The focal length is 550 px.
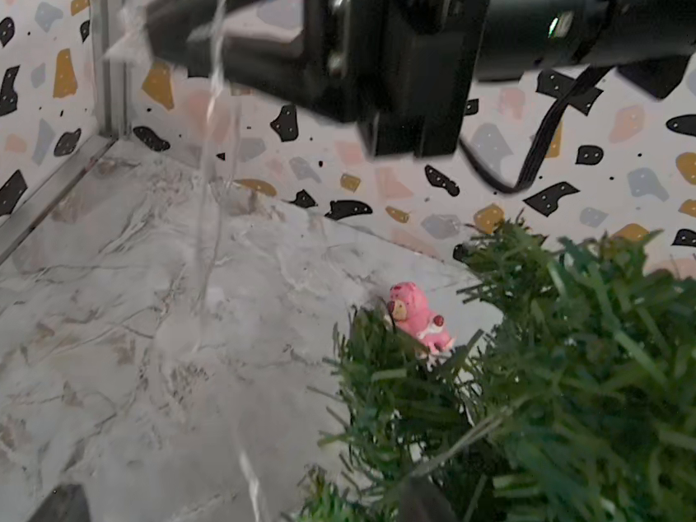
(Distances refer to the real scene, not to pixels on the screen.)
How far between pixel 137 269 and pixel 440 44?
0.378 meters

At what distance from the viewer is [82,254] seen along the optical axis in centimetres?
46.3

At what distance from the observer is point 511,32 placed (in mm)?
181

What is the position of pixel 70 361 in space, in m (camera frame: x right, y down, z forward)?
(-0.212, 0.073, 0.400)

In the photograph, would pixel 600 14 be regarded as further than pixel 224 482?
No

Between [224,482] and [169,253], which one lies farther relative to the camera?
[169,253]

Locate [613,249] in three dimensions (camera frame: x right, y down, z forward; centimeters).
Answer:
(6.2, -0.4, 15.0)

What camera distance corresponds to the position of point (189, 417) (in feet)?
1.322

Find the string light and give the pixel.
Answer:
[203,229]

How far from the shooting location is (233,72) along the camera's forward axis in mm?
189

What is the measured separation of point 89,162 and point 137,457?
30.6 cm

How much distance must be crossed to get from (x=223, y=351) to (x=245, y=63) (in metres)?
0.296

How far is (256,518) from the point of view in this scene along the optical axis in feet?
1.235

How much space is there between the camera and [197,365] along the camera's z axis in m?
0.429

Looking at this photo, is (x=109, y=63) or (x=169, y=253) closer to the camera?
(x=169, y=253)

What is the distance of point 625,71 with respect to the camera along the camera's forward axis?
0.219 metres

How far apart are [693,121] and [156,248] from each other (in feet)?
1.537

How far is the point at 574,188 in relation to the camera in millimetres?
570
